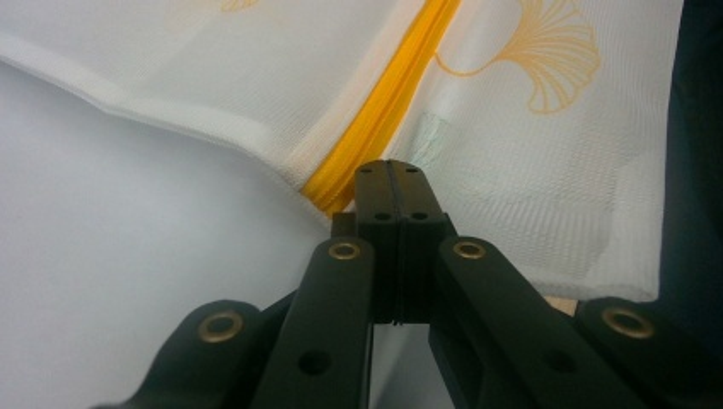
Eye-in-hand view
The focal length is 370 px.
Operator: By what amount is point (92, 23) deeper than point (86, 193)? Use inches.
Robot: 1.0 in.
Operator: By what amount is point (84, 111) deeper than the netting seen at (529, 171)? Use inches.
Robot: 1.0 in.
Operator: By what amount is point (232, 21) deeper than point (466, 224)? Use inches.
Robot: 1.7 in.
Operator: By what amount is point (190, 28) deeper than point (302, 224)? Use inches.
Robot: 1.4 in.
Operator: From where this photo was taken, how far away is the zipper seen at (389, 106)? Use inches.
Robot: 4.6 in.
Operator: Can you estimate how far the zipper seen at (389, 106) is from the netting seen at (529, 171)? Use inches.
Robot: 1.8 in.
